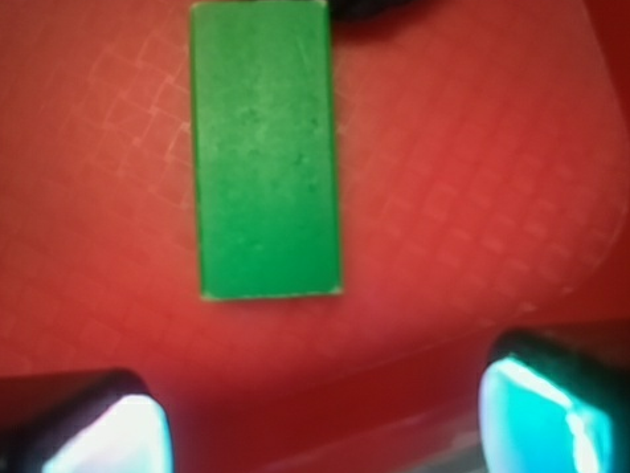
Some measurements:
Input: Need depth of the surface at [211, 365] from the camera. Give it in m. Number only.
Output: 0.11
Input: Estimate the camera's range to the surface at [233, 66]. Give it in m. Number only.
Output: 0.10
Input: What's the camera's distance to the surface at [604, 237]? Give it in m. Number only.
Output: 0.12
Input: Find the distance between the surface at [586, 57] and the surface at [420, 86]. Give it in m. Number only.
Output: 0.05
Input: Based on this photo, what's the distance between the surface at [233, 66] and the surface at [496, 274]? Give it in m. Number only.
Output: 0.09
